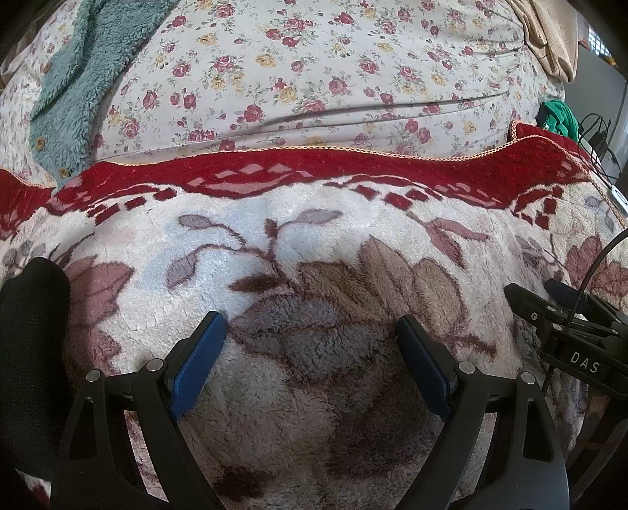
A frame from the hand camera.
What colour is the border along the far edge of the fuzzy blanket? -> Dark red
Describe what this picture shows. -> A black gripper is held open over a fuzzy blanket with a leafy flower pattern and a red border, with a floral-print fabric and a fluffy blue-green cloth behind it.
What's nearer the camera in this picture, the fuzzy cream blanket at (314, 243) or the spot at pixel (177, 84)? -> fuzzy cream blanket at (314, 243)
How far is it from the spot at pixel (428, 376) over to the rose-print sheet at (314, 70)? (Unit: millimetres) -> 341
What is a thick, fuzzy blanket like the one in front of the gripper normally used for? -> Keeping warm in bed
How far away does the rose-print sheet at (314, 70) sit from the point where this was shot? (Unit: millimetres) -> 250
